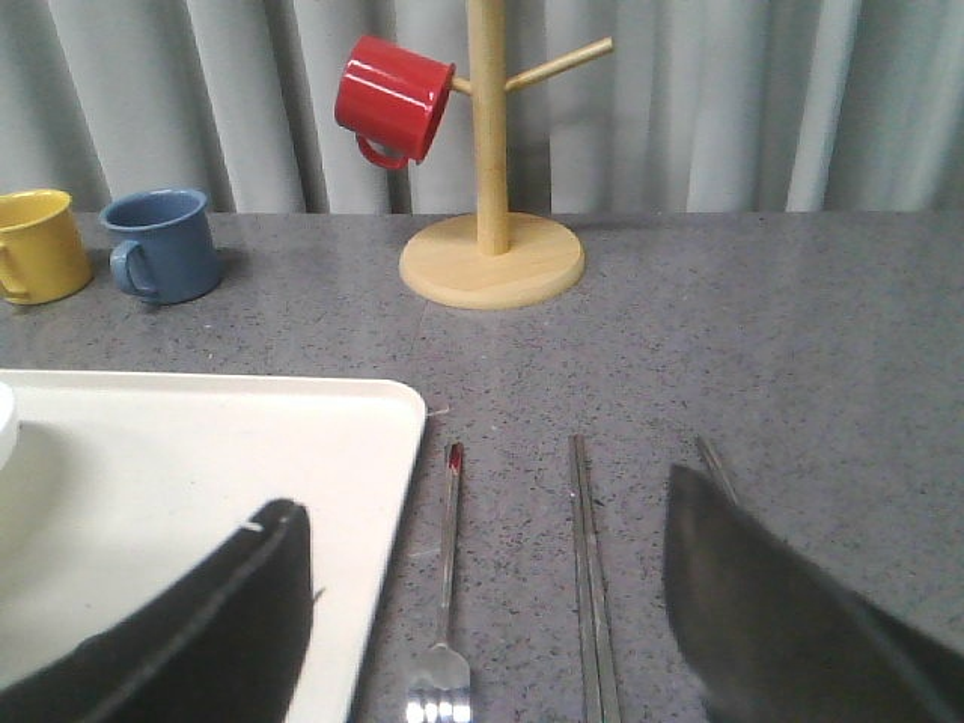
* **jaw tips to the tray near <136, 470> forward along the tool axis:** 26.2 centimeters.
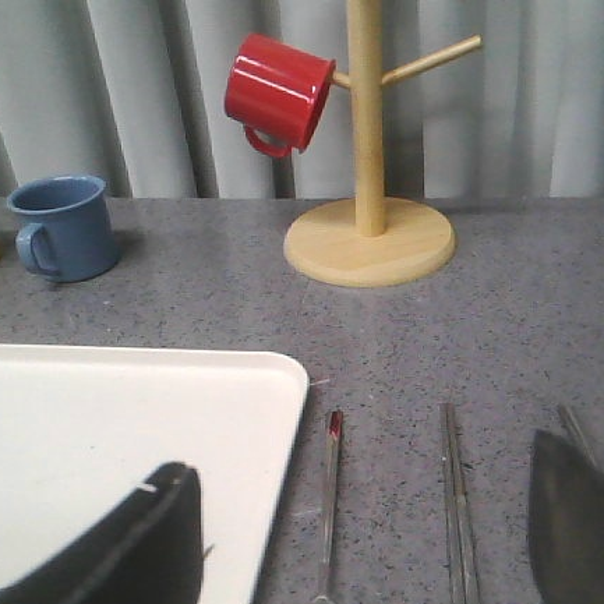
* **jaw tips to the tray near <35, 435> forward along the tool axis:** 26.2 centimeters.
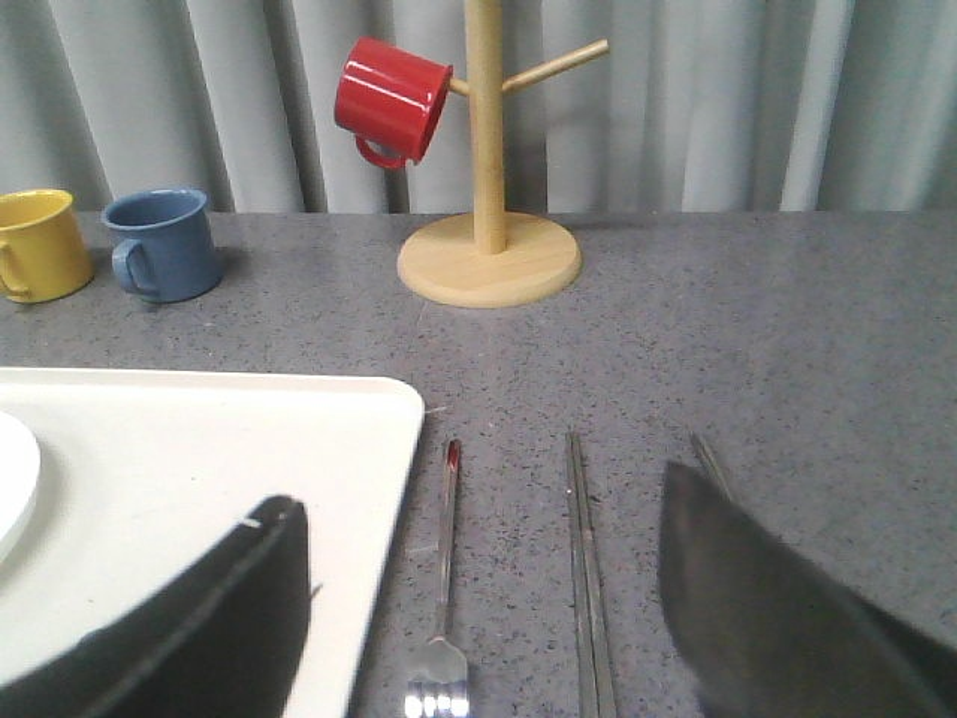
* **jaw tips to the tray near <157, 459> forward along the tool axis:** 26.9 centimeters.
